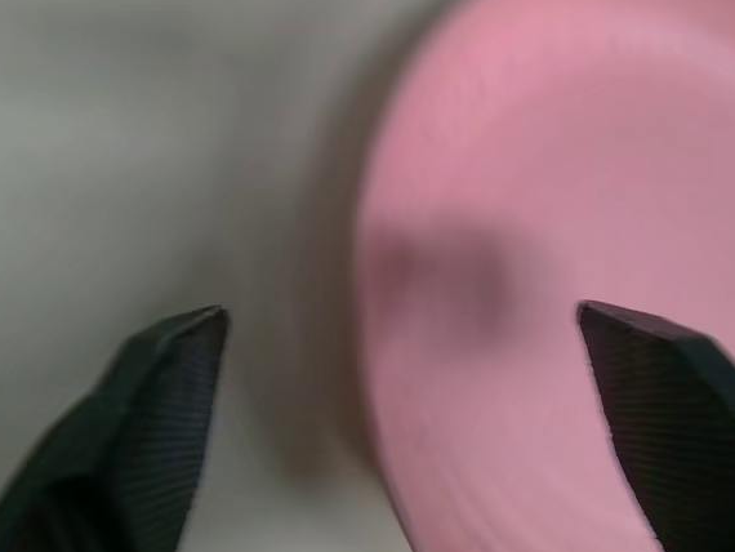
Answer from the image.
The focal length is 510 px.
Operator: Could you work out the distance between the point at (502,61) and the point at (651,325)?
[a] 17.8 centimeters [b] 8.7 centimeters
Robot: b
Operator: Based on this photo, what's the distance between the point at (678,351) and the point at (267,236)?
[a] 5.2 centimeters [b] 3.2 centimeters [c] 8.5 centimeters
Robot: c
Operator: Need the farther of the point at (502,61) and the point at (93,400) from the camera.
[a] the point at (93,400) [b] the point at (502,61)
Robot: b
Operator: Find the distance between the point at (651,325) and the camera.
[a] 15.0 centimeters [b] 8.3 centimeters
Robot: b
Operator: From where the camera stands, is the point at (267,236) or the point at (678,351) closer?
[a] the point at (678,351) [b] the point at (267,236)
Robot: a
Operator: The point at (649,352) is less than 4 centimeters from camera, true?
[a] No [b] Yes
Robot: a
